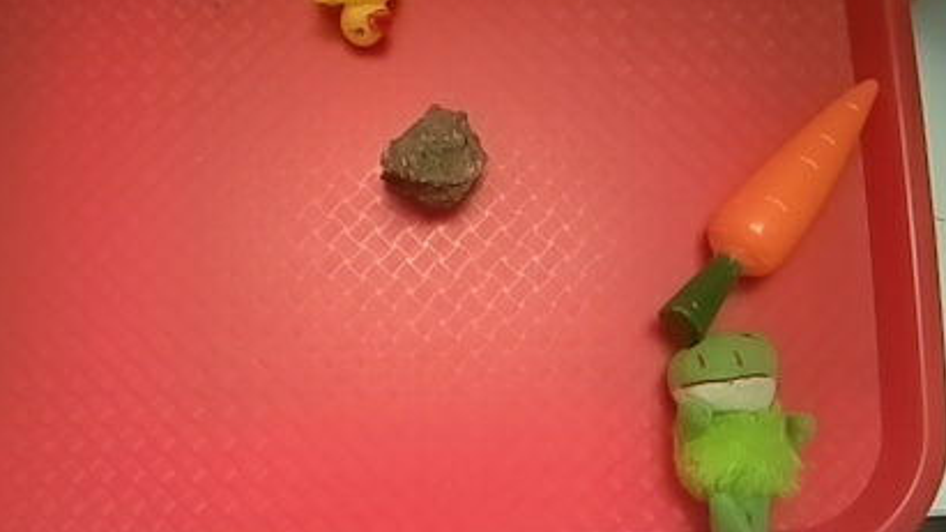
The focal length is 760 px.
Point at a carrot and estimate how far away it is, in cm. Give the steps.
Position in the image: (779, 206)
Edges: (746, 180), (802, 236)
Size in the image = sqrt((802 - 746)**2 + (236 - 180)**2) = 79 px
Actual size ~ 2.9 cm
Distance = focal length * actual size / size in the image = 760 * 2.9 / 79 = 27.9 cm
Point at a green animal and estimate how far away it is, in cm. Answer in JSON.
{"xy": [737, 436], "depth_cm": 24.5}
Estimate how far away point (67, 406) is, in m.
0.295
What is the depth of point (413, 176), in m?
0.277
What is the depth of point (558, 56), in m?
0.300
